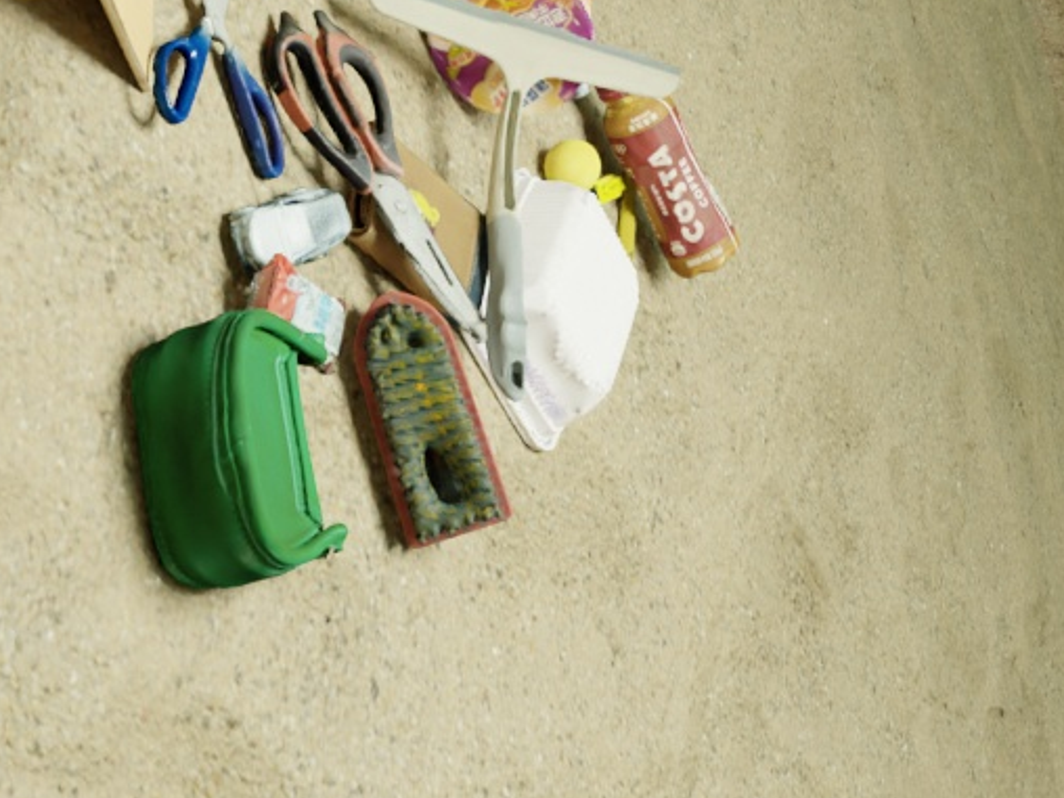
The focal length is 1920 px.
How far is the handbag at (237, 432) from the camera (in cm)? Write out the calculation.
Edges: (221, 314), (260, 581)
Actual size parallel to the image plane ~ 13.3 cm
Apparent size = sqrt((260 - 221)**2 + (581 - 314)**2) = 270 px
Distance = focal length * actual size / apparent size = 1920 * 13.3 / 270 = 94.6 cm
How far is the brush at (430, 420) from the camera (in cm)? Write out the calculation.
Edges: (381, 295), (459, 535)
Actual size parallel to the image plane ~ 14.5 cm
Apparent size = sqrt((459 - 381)**2 + (535 - 295)**2) = 252 px
Distance = focal length * actual size / apparent size = 1920 * 14.5 / 252 = 110.5 cm
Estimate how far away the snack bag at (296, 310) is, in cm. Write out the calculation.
Edges: (255, 274), (341, 344)
Actual size parallel to the image plane ~ 6.0 cm
Apparent size = sqrt((341 - 255)**2 + (344 - 274)**2) = 111 px
Distance = focal length * actual size / apparent size = 1920 * 6.0 / 111 = 103.8 cm
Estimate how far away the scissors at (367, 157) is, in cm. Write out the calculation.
Edges: (276, 14), (485, 340)
Actual size parallel to the image plane ~ 22.9 cm
Apparent size = sqrt((485 - 276)**2 + (340 - 14)**2) = 387 px
Distance = focal length * actual size / apparent size = 1920 * 22.9 / 387 = 113.6 cm
